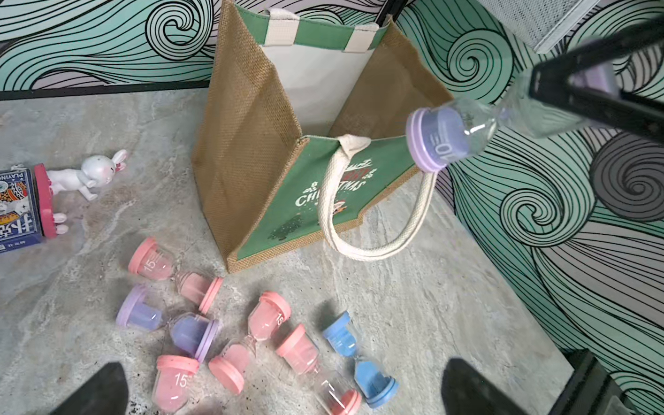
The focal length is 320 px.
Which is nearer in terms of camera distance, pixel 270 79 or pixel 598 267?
pixel 270 79

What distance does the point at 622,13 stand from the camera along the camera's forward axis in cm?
53.0

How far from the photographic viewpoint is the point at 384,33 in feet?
1.393

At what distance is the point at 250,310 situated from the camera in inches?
15.86

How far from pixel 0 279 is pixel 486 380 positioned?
0.431 meters

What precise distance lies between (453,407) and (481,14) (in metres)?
0.719

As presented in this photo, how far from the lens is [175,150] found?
0.460 m

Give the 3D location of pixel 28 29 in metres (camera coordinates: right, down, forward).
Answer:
(-0.413, -0.227, 0.360)

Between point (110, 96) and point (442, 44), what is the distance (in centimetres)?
65.8

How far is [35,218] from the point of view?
0.307 m

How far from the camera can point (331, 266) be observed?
49.4 cm

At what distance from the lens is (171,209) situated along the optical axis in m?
0.411

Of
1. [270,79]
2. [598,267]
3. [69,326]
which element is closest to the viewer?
[270,79]

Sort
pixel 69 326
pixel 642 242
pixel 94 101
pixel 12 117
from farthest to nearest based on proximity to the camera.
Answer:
1. pixel 642 242
2. pixel 94 101
3. pixel 12 117
4. pixel 69 326

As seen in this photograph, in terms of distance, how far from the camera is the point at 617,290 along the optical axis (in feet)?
2.054

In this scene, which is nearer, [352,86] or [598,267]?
[352,86]

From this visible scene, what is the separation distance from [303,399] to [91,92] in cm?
53.3

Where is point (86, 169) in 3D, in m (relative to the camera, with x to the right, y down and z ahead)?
(-0.302, -0.044, 0.344)

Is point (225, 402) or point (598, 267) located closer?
point (225, 402)

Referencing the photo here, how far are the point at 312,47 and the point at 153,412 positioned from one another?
1.349ft

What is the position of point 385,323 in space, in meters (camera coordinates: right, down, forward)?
(0.074, 0.159, 0.491)

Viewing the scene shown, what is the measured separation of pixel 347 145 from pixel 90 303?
318 millimetres

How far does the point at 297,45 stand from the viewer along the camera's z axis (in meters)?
0.359
